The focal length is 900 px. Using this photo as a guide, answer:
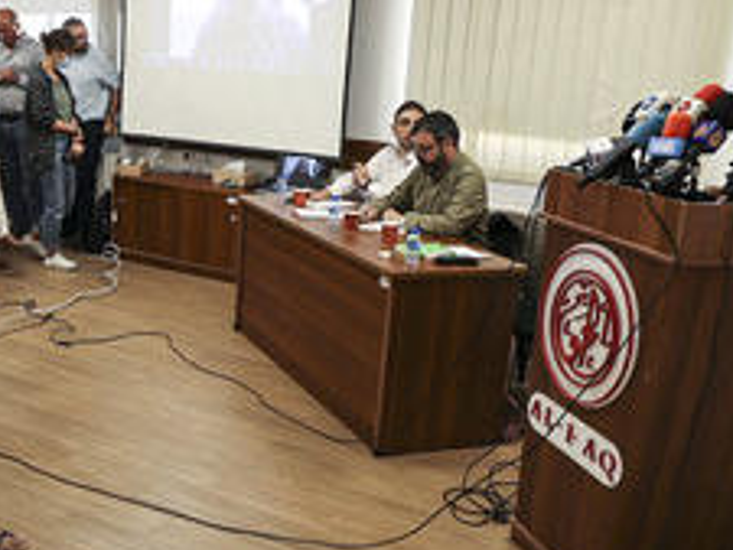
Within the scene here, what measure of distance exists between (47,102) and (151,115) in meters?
1.20

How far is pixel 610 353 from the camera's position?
8.34 ft

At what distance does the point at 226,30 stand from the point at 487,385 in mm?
3687

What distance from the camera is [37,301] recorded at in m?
5.00

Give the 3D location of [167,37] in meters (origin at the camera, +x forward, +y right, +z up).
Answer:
(6.53, -1.50, 1.75)

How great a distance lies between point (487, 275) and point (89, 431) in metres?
1.62

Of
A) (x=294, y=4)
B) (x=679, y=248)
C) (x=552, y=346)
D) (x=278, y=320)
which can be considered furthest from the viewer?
(x=294, y=4)

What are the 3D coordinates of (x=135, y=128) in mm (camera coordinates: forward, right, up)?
(6812, -1822, 1142)

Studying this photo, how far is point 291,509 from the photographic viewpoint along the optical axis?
3.02m

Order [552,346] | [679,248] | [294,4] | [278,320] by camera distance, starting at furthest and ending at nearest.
[294,4]
[278,320]
[552,346]
[679,248]

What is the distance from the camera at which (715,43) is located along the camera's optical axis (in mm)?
5264

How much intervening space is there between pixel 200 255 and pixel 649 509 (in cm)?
394

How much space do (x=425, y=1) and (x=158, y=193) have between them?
6.82ft

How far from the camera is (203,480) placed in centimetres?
315

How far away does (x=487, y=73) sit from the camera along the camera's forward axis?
5.73 meters

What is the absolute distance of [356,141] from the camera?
20.6ft

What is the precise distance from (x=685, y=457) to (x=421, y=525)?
0.87m

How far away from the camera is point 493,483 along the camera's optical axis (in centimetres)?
339

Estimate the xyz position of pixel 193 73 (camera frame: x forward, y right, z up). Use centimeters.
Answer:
(651, -130, 147)

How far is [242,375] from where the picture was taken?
420 centimetres

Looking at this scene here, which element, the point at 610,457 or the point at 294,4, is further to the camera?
the point at 294,4

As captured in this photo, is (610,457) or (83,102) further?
(83,102)

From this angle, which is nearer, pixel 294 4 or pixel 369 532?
pixel 369 532
